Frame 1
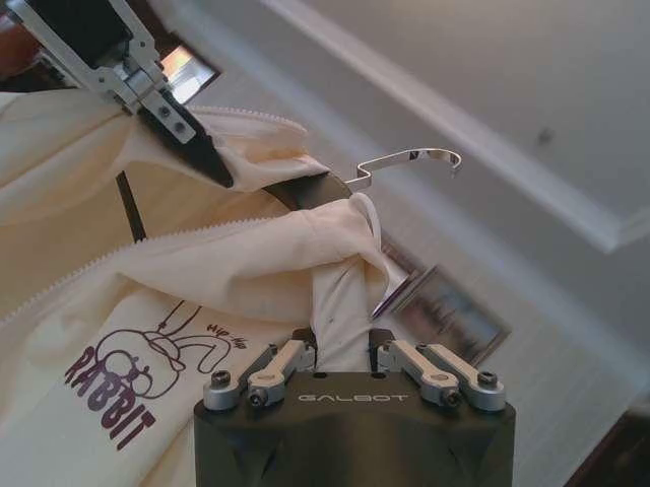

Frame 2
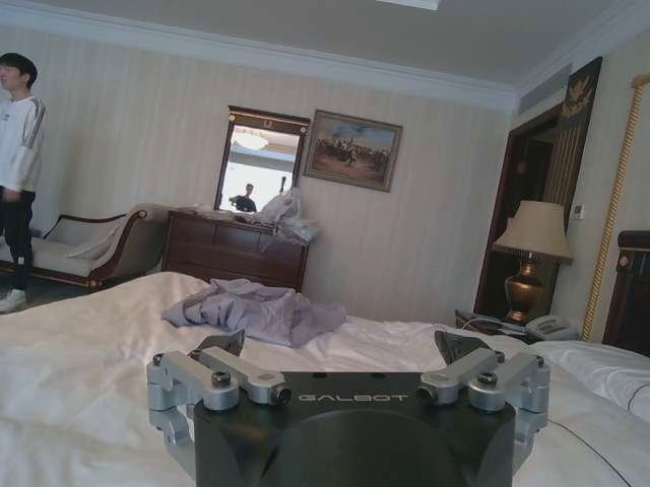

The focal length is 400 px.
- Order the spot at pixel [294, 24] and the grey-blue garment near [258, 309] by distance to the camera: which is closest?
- The grey-blue garment near [258, 309].
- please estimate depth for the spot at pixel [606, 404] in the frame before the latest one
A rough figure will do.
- 2.6 meters.
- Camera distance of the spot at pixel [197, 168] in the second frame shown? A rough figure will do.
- 3.6 meters.
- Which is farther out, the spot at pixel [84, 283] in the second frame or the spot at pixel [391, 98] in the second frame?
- The spot at pixel [391, 98] in the second frame.
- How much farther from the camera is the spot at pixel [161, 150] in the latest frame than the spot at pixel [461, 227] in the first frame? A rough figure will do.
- 0.5 meters.
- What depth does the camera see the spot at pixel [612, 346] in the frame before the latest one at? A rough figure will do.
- 2.7 meters.
